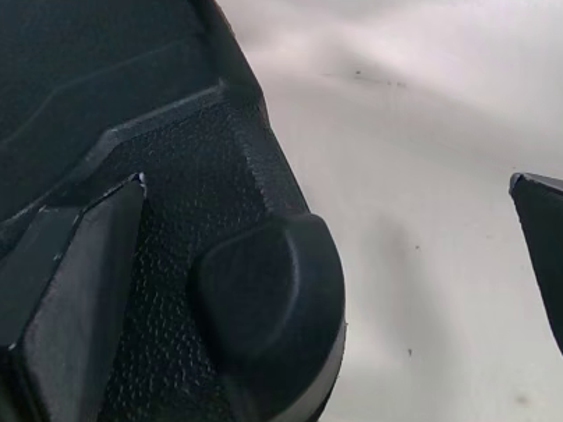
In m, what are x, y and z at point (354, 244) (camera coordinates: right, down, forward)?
(0.021, 0.009, 0.157)

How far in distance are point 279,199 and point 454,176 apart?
0.08 m

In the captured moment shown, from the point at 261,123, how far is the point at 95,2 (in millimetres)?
53

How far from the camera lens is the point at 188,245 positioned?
10.0 centimetres

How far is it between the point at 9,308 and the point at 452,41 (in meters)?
0.17

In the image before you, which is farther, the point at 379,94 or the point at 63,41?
the point at 379,94

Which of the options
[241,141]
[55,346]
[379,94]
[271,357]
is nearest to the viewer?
[55,346]

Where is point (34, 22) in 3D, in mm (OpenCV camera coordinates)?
(-58, -44, 125)

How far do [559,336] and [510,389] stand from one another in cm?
5.5

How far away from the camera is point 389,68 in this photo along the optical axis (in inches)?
7.23

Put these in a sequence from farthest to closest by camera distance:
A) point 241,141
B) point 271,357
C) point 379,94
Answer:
point 379,94 → point 241,141 → point 271,357

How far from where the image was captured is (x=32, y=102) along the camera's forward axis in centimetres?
11.5

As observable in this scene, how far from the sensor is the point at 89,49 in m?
0.12

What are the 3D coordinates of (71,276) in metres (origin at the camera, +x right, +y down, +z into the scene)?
(-0.027, 0.008, 0.072)

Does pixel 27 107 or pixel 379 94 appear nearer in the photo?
pixel 27 107

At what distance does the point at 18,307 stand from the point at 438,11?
17.8 cm

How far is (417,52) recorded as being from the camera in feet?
0.61

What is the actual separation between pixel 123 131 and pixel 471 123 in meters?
0.11

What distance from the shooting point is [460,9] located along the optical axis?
195 millimetres

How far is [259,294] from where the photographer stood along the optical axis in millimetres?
92

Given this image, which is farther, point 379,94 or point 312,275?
point 379,94

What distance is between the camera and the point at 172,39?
0.12 metres

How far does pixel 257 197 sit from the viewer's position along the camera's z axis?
104mm
